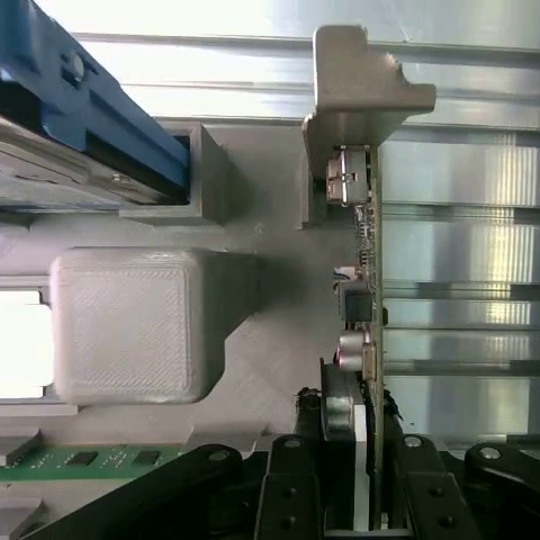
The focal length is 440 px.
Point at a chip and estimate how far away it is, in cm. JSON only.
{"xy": [0, 343], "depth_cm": 19.8}
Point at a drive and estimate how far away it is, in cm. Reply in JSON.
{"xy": [34, 169], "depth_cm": 11.2}
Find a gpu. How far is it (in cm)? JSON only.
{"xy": [371, 271], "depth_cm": 12.6}
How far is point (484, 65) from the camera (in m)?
0.22
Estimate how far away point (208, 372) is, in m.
0.08
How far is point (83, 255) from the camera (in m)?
0.08
